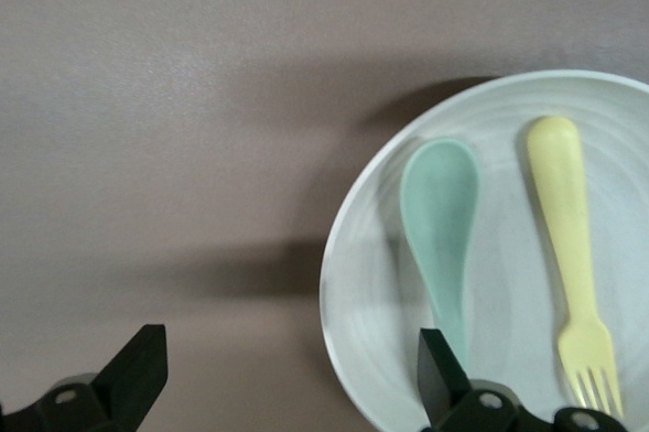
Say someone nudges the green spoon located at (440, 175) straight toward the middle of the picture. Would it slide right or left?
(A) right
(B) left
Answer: B
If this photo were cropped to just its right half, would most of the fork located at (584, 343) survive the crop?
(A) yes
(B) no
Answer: A
